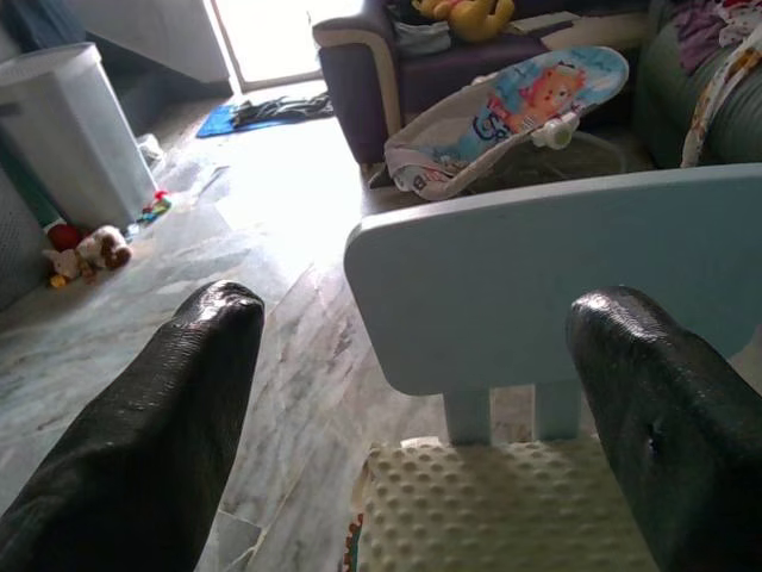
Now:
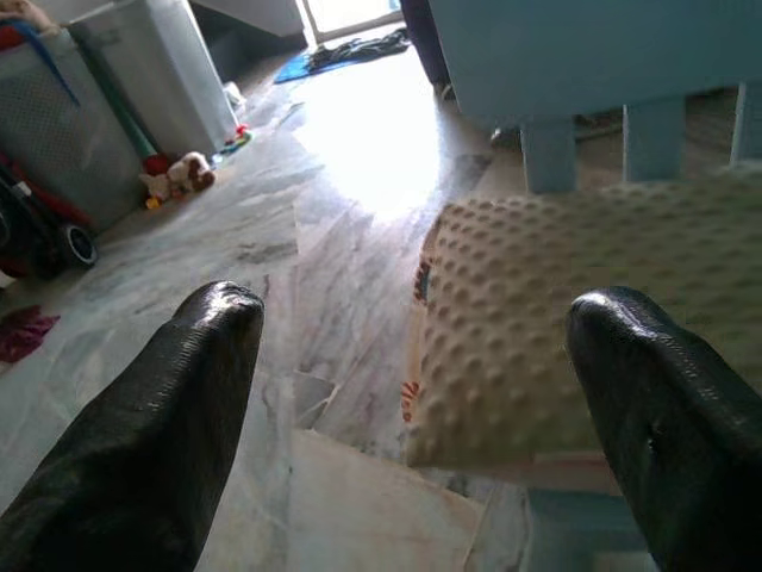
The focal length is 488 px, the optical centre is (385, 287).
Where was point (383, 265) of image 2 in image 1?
[310, 381]
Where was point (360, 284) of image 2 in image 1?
[286, 404]
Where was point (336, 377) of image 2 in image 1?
[262, 520]
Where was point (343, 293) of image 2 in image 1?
[269, 415]
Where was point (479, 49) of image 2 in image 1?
[404, 345]
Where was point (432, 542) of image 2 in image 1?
out of view
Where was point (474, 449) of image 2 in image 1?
out of view
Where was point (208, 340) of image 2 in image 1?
on the gripper
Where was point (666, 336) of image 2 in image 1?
on the gripper
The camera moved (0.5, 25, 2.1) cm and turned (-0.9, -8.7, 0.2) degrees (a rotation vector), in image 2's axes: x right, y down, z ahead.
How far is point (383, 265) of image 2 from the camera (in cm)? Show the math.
Same point in image 1: (310, 381)
Lens distortion: small
Without the rotation = (310, 381) rotated by (0.9, 8.7, -0.2) degrees = (385, 372)
Shift in y = 372 − 265 = 107 px
Pixels from centre = 372 − 287 = 85 px
Depth = (focal length × move down − pixels from centre × move ahead) / shift = (488 × 25 − 85 × 2.1) / 107 = (12200 − 178.5) / 107 = 12021.5 / 107 = 112.4 cm
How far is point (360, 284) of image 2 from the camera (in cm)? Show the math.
Same point in image 1: (286, 404)
Lens distortion: small
Without the rotation = (286, 404) rotated by (0.9, 8.7, -0.2) degrees = (362, 394)
Shift in y = 394 − 284 = 110 px
Pixels from centre = 394 − 287 = 107 px
Depth = (focal length × move down − pixels from centre × move ahead) / shift = (488 × 25 − 107 × 2.1) / 110 = (12200 − 224.7) / 110 = 11975.3 / 110 = 108.9 cm
